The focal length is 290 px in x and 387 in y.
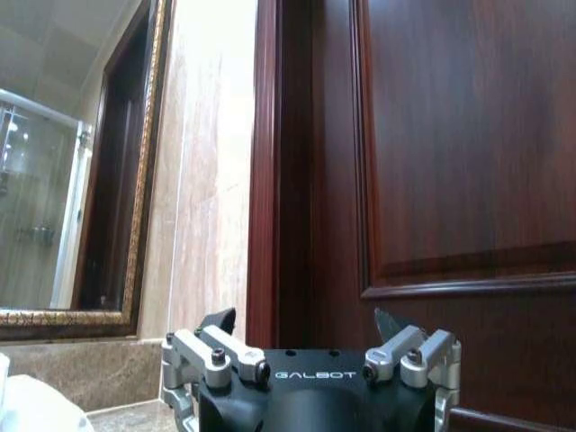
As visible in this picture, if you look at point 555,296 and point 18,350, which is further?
point 18,350

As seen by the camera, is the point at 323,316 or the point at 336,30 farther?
the point at 336,30

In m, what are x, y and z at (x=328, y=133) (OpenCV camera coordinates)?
(0.083, -0.146, 0.662)

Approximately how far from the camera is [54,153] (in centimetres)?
187.8

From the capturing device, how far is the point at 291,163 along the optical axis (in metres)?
0.641

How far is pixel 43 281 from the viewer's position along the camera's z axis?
4.718ft

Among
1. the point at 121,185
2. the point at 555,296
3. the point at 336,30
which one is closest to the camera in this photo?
the point at 555,296

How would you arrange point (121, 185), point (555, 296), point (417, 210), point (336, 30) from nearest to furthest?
point (555, 296) < point (417, 210) < point (336, 30) < point (121, 185)

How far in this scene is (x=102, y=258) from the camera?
1572 mm

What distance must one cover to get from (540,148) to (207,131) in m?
0.805

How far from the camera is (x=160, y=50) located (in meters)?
0.893

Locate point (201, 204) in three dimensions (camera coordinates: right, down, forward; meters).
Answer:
(-0.266, -0.035, 0.864)

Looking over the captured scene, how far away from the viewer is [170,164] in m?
0.927

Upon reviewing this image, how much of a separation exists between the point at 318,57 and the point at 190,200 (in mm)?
489

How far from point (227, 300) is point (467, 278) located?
48.3cm

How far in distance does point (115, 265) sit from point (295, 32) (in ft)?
4.240

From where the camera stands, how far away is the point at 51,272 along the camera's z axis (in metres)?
1.547

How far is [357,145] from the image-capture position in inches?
23.74

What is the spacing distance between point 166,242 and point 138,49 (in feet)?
3.013

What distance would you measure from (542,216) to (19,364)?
3.123ft

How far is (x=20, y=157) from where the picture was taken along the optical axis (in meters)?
1.785

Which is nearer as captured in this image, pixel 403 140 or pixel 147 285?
pixel 403 140

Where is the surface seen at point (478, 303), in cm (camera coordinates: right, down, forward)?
(26.3, 8.8, 41.5)
